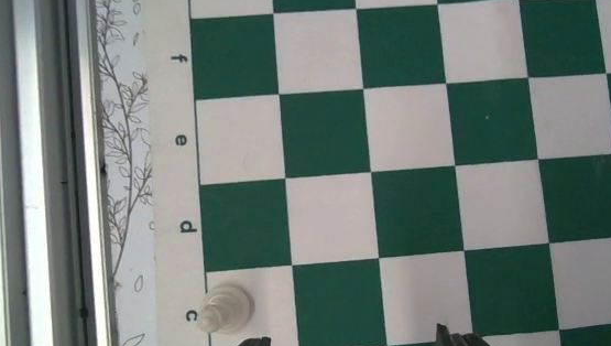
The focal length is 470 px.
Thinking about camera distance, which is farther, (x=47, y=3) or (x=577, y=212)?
(x=47, y=3)

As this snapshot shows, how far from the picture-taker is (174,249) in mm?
207

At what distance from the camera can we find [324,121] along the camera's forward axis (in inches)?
8.26

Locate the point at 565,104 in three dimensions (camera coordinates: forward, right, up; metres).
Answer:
(0.203, 0.117, 0.031)

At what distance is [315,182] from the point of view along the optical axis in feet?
0.677

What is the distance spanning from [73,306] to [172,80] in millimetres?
109

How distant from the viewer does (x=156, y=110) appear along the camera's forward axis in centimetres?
21.6

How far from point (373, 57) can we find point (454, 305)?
114mm

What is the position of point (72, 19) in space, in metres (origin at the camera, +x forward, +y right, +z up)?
(0.224, -0.103, 0.068)

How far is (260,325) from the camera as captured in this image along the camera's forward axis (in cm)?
20.0

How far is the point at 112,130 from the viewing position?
21.6 centimetres

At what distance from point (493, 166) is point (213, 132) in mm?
124

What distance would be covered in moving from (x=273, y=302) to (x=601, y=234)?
14.7 cm

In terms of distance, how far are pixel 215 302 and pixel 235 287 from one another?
0.033ft

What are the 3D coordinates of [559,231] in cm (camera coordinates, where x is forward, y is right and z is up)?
(19.6, 11.2, -2.6)

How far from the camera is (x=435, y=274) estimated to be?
197 millimetres

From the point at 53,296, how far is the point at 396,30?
188mm

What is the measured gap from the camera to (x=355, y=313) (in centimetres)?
19.8

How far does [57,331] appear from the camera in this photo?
206 mm

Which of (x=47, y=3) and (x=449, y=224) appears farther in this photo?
(x=47, y=3)
